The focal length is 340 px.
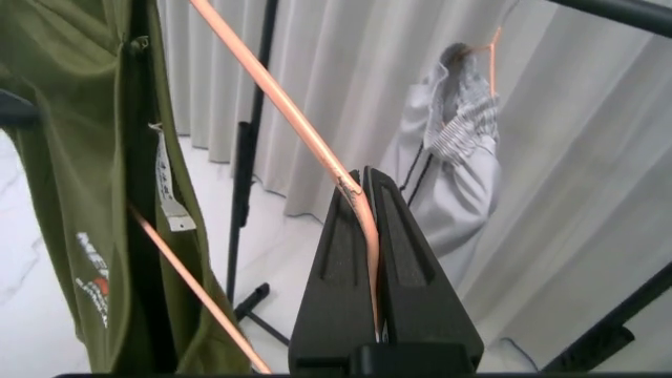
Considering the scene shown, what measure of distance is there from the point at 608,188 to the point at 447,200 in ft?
2.661

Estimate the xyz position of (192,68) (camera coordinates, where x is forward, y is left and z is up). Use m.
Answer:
(1.703, 0.706, 0.619)

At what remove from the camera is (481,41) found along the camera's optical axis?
968 mm

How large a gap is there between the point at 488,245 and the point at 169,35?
5.640 feet

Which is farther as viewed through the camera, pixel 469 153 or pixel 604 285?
pixel 604 285

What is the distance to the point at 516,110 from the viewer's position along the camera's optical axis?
97.4 centimetres

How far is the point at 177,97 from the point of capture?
182.9cm

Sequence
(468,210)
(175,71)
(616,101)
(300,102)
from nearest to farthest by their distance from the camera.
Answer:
(468,210) < (616,101) < (300,102) < (175,71)

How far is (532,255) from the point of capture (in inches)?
43.64

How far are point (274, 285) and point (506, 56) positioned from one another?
3.642 feet

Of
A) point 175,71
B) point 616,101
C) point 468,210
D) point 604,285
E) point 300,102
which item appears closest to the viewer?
point 468,210

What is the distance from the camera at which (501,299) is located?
122.8cm

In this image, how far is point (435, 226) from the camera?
43.9 centimetres

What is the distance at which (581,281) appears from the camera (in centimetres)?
106.5

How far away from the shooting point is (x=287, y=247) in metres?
1.513

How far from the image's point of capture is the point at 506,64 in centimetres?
95.3

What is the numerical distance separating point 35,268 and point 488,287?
1.589 m

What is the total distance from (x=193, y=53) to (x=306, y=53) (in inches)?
26.42

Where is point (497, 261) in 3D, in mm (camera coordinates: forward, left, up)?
(1171, -573, -246)

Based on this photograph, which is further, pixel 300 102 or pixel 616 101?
pixel 300 102

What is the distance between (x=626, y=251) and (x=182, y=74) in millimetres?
1983

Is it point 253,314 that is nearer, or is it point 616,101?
point 616,101

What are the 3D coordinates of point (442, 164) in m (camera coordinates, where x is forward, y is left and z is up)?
(0.439, -0.143, 0.035)
